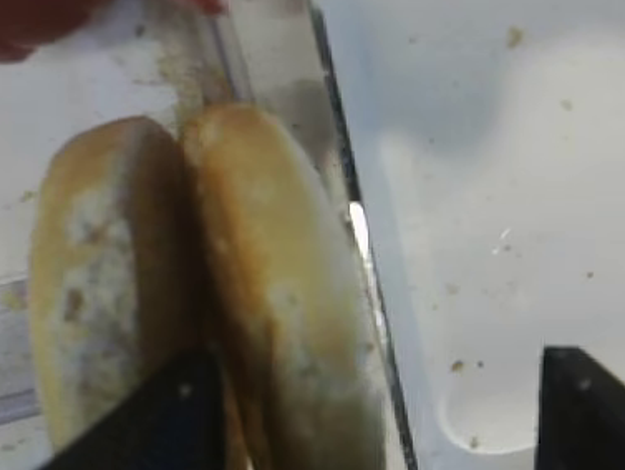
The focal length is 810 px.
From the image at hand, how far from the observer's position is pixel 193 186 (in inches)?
5.03

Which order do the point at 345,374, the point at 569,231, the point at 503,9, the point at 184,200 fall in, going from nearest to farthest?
the point at 345,374 < the point at 184,200 < the point at 503,9 < the point at 569,231

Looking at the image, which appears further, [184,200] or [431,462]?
[431,462]

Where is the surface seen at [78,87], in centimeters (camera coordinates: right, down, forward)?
(-5.3, -3.4, 18.9)

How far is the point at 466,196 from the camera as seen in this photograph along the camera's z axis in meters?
0.200

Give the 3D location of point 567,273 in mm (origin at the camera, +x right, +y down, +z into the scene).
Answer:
(67, 10, 209)

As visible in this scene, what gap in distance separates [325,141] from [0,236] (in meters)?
0.080

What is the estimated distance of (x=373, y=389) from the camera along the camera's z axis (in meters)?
0.111

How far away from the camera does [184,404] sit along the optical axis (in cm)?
10.3

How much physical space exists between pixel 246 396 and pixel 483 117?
0.340ft

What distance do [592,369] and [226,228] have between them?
53mm

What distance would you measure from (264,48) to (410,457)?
10.7cm

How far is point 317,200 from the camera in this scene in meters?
0.113

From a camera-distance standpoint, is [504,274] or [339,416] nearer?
[339,416]

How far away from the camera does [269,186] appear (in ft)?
0.367

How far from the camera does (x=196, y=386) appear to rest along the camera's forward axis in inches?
4.22

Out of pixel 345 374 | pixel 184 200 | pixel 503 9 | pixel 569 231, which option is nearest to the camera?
pixel 345 374

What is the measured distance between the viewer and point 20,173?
0.640ft

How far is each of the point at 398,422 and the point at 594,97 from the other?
0.327 ft

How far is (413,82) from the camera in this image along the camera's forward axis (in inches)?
7.45

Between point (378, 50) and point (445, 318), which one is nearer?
point (378, 50)

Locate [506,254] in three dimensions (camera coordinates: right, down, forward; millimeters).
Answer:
(50, 5, 206)

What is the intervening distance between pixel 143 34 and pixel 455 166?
79mm
